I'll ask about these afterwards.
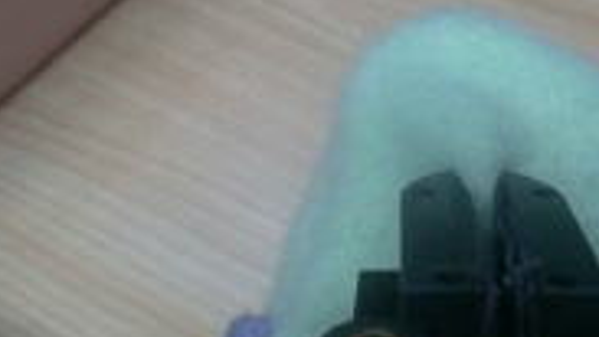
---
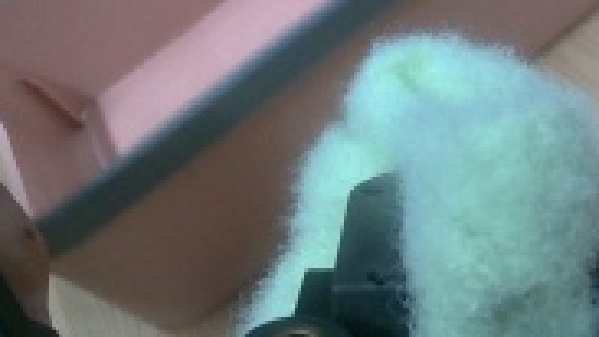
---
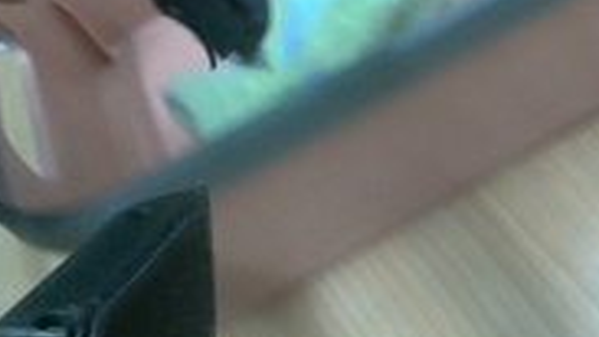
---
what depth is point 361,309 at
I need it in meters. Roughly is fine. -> 0.24 meters
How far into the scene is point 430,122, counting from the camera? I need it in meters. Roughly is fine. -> 0.21 meters
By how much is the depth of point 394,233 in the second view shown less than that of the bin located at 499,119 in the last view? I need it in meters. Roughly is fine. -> 0.14 meters
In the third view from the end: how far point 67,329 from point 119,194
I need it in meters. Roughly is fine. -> 0.05 meters
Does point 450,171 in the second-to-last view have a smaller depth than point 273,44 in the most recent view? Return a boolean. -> true
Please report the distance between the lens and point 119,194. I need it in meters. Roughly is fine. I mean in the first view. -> 0.27 meters
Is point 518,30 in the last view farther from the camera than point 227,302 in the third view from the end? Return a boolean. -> false
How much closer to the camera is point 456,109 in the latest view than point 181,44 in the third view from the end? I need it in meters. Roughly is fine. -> 0.10 meters
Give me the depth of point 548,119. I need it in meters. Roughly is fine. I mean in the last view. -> 0.23 meters
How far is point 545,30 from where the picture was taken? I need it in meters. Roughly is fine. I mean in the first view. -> 0.28 meters
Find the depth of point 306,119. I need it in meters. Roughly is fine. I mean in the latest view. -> 0.19 meters
